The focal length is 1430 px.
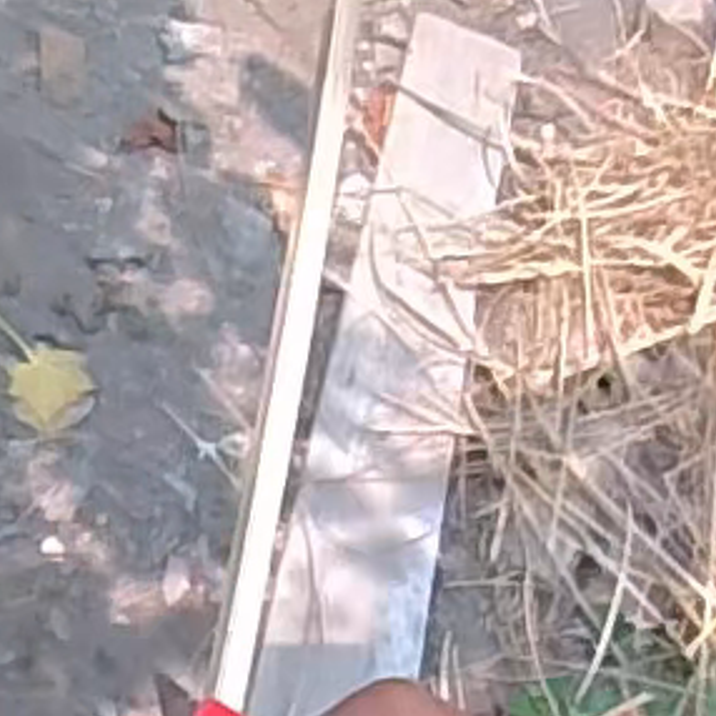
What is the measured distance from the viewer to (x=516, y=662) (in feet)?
3.113

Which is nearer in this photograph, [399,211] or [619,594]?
[619,594]

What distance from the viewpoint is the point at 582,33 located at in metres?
1.334

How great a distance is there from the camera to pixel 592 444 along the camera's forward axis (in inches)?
40.45

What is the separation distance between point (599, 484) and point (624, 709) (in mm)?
162

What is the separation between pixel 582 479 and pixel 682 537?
79 mm

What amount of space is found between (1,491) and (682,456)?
48.9 cm

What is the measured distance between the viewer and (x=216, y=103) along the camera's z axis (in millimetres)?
1230

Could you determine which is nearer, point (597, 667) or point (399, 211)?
point (597, 667)

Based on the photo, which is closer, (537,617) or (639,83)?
(537,617)

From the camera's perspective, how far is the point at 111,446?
1.050m

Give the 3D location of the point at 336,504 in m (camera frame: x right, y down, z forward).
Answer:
(-0.015, 0.105, 1.020)

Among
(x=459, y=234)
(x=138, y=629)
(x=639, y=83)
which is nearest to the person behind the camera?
(x=138, y=629)

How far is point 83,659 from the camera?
937mm

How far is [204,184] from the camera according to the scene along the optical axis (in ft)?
3.857

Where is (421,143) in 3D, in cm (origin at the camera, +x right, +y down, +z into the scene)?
(5.4, -18.2, 122.8)

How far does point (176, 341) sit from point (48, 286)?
0.107m

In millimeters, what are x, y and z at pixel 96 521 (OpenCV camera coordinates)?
(-185, 116, 1004)

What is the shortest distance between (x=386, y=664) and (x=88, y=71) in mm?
564

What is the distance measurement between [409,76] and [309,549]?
48.4cm

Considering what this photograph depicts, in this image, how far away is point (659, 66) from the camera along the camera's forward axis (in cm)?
132.1

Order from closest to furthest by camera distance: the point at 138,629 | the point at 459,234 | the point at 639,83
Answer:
the point at 138,629
the point at 459,234
the point at 639,83

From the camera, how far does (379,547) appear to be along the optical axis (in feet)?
3.292
